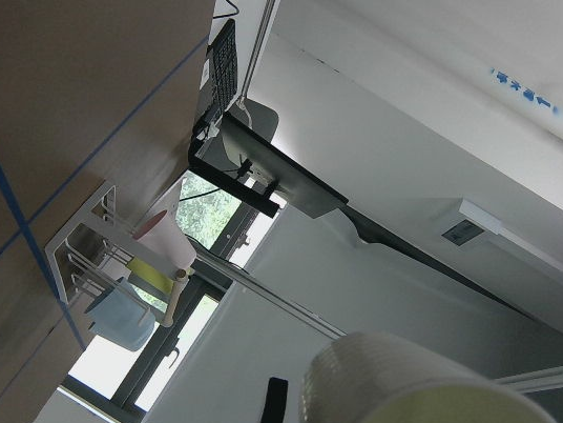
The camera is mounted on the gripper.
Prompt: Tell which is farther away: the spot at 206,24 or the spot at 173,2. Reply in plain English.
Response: The spot at 206,24 is the more distant one.

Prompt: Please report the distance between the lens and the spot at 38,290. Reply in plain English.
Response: I'd estimate 27.6 in.

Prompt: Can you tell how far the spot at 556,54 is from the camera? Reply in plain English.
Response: It's roughly 97.8 in from the lens.

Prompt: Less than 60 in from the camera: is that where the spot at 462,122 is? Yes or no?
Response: no

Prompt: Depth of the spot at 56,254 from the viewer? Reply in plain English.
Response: Around 26.1 in.

